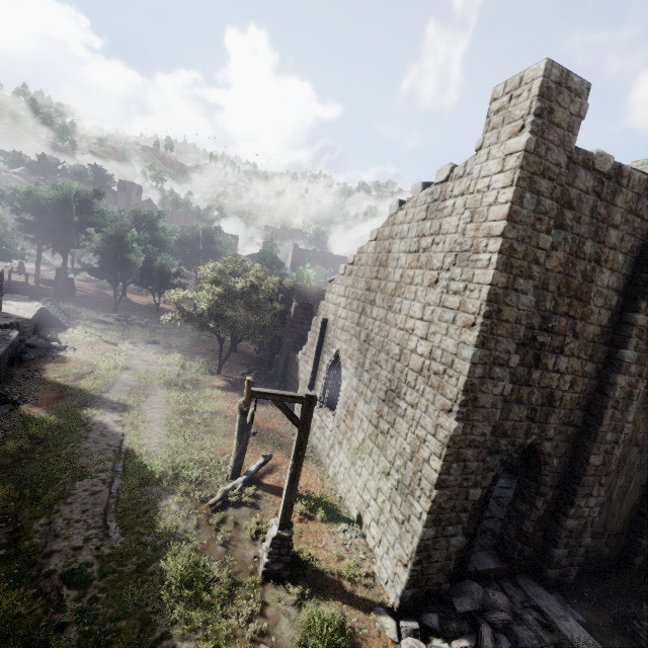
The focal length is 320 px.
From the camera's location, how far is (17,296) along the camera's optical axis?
86.3ft

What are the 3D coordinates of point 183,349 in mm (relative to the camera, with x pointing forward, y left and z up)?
(26953, 11666, -2148)

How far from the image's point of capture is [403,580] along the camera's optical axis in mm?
7781

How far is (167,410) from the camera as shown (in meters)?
15.8

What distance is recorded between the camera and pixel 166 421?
14.7 m

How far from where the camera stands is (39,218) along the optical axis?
1553 inches

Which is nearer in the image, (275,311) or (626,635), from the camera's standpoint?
(626,635)

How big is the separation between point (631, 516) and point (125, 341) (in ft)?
101

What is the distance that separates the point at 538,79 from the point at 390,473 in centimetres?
982

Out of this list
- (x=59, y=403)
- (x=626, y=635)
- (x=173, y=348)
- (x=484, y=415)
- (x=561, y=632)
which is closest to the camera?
(x=484, y=415)

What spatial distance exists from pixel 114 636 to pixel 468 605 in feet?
25.2

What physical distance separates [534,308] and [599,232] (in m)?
2.52

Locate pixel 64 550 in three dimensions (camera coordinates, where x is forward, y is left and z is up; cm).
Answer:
(775, 622, -542)

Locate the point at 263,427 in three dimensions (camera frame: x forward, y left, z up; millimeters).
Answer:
(16031, 2981, -5135)

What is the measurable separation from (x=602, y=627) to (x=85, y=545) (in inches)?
536

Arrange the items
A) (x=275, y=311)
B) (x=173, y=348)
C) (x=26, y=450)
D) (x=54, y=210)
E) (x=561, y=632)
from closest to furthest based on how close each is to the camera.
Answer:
(x=561, y=632), (x=26, y=450), (x=275, y=311), (x=173, y=348), (x=54, y=210)

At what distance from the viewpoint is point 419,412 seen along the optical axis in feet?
26.9

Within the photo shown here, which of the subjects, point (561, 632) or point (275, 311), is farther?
point (275, 311)

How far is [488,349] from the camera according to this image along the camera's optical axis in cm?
702

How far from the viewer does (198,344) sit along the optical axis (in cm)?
2977

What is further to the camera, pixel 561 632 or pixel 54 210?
pixel 54 210

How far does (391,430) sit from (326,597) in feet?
14.3

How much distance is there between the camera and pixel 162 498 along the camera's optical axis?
9.92m
